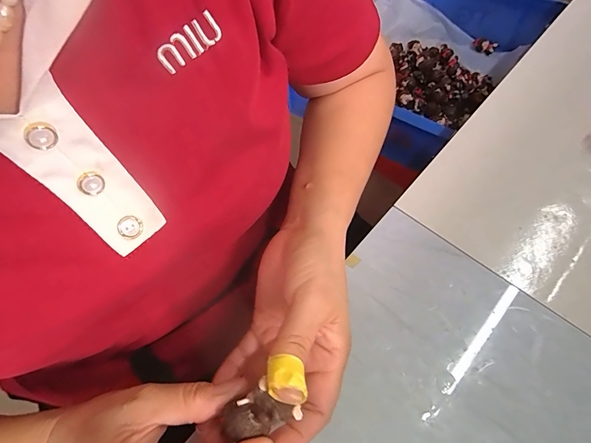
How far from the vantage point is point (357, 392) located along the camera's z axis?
0.257 m

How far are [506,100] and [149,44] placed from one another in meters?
0.603

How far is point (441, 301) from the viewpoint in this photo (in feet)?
0.929

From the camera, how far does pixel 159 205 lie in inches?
8.22

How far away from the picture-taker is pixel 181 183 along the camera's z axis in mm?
207

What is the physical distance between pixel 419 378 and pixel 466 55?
787mm

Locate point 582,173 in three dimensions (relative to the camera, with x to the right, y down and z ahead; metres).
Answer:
(0.395, -0.065, 0.510)

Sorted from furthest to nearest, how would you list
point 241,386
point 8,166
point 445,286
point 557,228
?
point 557,228
point 445,286
point 241,386
point 8,166

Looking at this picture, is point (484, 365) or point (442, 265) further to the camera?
point (442, 265)

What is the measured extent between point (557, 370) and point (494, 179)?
17.64 inches

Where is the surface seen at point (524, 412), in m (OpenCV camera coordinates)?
(0.151, 0.126, 0.244)

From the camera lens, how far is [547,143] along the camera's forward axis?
1.831ft

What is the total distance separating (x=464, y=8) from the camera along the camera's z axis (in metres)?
0.768

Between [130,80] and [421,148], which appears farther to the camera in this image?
[421,148]

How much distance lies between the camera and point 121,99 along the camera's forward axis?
0.181 metres

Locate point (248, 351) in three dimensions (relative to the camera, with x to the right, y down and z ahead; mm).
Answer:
(-32, 89, 253)

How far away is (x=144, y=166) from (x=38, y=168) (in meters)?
0.047

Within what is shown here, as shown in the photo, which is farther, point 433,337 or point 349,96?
point 349,96

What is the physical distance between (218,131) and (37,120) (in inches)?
3.19

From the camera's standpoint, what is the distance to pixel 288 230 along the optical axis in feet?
0.835

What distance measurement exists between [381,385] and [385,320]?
45 mm

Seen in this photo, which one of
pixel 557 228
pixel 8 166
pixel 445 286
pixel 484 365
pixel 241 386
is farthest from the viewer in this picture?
pixel 557 228

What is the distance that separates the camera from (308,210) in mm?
259
